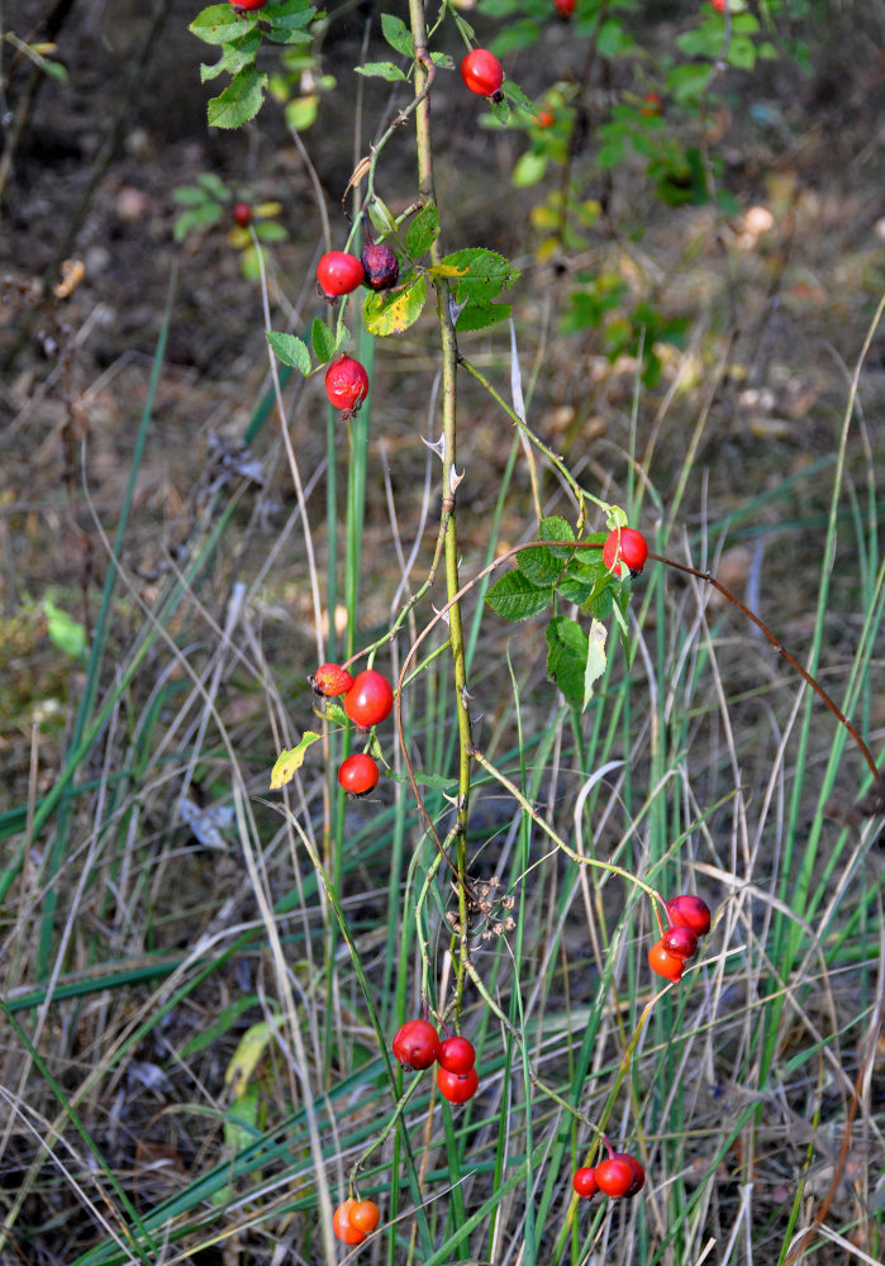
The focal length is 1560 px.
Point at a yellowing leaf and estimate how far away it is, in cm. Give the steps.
Pixel: (594, 658)
Endpoints: (585, 707), (599, 620)
Size in pixels = √((599 − 585)² + (707 − 620)²) = 88 px
Physical size ≈ 2.7 cm
Depth = focal length × physical size / size in pixels = 1560 × 2.7 / 88 = 47.9 cm
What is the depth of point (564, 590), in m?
0.51
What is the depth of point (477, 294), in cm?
49.5
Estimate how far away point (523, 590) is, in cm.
50.5
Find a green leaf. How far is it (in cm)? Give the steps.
Pixel: (567, 657)
Endpoints: (561, 615), (574, 707)
Size in pixels = √((574 − 561)² + (707 − 615)²) = 93 px
Physical size ≈ 3.0 cm
Depth = focal length × physical size / size in pixels = 1560 × 3.0 / 93 = 50.3 cm
